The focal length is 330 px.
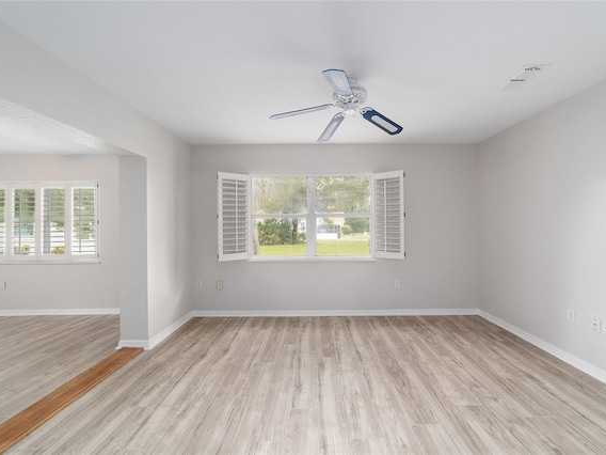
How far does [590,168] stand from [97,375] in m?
4.54

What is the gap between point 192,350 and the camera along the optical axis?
347cm

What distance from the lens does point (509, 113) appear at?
132 inches

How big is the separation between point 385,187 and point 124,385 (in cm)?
366

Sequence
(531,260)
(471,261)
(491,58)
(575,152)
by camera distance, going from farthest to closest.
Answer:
(471,261) → (531,260) → (575,152) → (491,58)

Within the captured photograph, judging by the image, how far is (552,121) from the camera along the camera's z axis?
3132mm

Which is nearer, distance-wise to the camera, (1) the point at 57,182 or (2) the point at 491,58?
(2) the point at 491,58

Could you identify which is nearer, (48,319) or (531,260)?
(531,260)

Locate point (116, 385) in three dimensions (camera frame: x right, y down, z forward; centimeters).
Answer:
(-149, 127, 275)

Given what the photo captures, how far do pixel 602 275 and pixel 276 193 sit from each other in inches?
147

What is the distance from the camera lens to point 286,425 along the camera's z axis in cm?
212

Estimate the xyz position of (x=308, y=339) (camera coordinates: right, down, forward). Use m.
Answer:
(0.07, 1.25, 3.74)

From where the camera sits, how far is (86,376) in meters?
2.90

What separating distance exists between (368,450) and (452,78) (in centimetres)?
266

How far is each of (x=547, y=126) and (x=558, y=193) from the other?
69 cm

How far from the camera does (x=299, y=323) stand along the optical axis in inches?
172

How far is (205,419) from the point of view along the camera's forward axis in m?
2.22

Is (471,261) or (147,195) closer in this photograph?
(147,195)

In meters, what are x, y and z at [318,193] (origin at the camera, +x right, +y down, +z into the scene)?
(0.23, -0.49, 4.85)

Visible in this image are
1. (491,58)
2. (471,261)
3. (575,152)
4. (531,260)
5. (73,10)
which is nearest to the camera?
(73,10)

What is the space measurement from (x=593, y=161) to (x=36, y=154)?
674 centimetres

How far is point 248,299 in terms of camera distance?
4744 mm

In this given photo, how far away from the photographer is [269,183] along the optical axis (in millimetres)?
4891
